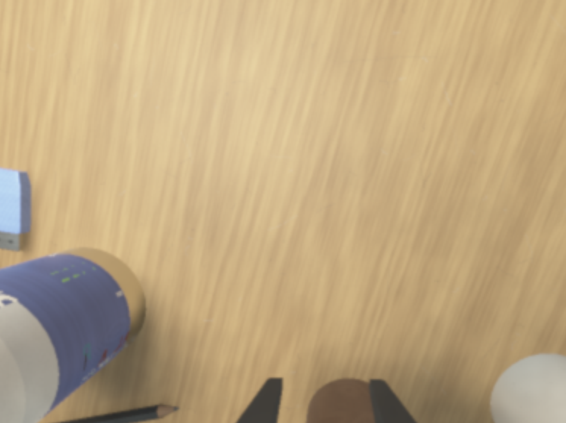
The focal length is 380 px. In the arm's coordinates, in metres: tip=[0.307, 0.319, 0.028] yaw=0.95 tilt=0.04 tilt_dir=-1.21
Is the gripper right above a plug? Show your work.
Plug: at (6, 208)
Going straight down, the gripper lands at: (327, 334)
Offset right in the picture ~ -0.146 m
Offset up in the picture ~ 0.062 m
Picture right, in the arm's axes = (cos(yaw), sin(yaw)) = (cos(0.95), sin(0.95)) = (0.582, 0.813)
Picture up, in the arm's axes = (-sin(yaw), cos(yaw)) = (-0.813, 0.582)
Move = offset right * picture right + offset up * picture up = -0.146 * (0.582, 0.813) + 0.062 * (-0.813, 0.582) = (-0.135, -0.083) m
New position = tip + move = (0.307, 0.319) + (-0.135, -0.083) = (0.172, 0.236) m
Length of the move = sqrt((-0.135)**2 + (-0.083)**2) = 0.158 m
Lined up (within 0.02 m)? 0.158 >= 0.02, so no
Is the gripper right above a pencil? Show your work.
Pencil: at (96, 422)
Going straight down, the gripper lands at: (327, 334)
Offset right in the picture ~ -0.115 m
Offset up in the picture ~ -0.045 m
Picture right, in the arm's axes = (cos(yaw), sin(yaw)) = (cos(0.95), sin(0.95)) = (0.582, 0.813)
Picture up, in the arm's axes = (-sin(yaw), cos(yaw)) = (-0.813, 0.582)
Move = offset right * picture right + offset up * picture up = -0.115 * (0.582, 0.813) + (-0.045) * (-0.813, 0.582) = (-0.030, -0.120) m
New position = tip + move = (0.307, 0.319) + (-0.030, -0.120) = (0.277, 0.199) m
Length of the move = sqrt((-0.030)**2 + (-0.120)**2) = 0.124 m
Lined up (within 0.02 m)? 0.124 >= 0.02, so no
